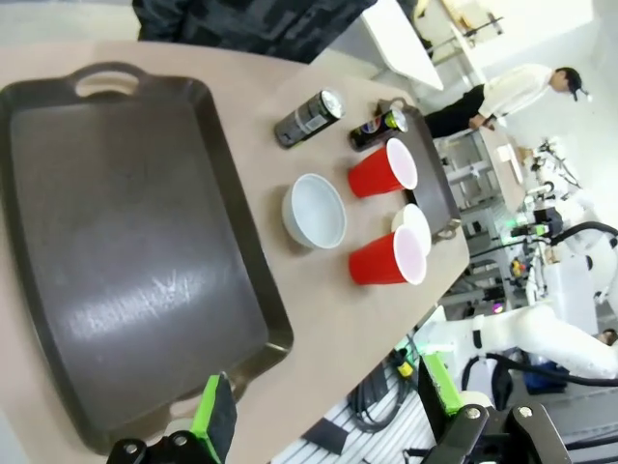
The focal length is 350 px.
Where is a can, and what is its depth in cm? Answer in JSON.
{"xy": [323, 110], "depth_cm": 50.1}
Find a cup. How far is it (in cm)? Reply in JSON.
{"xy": [389, 169], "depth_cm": 57.5}
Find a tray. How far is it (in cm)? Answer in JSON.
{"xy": [153, 297], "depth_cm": 36.5}
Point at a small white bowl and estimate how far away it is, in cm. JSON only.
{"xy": [314, 212], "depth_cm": 56.3}
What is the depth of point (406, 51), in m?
1.420
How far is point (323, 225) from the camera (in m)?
0.563
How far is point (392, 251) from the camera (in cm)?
51.8
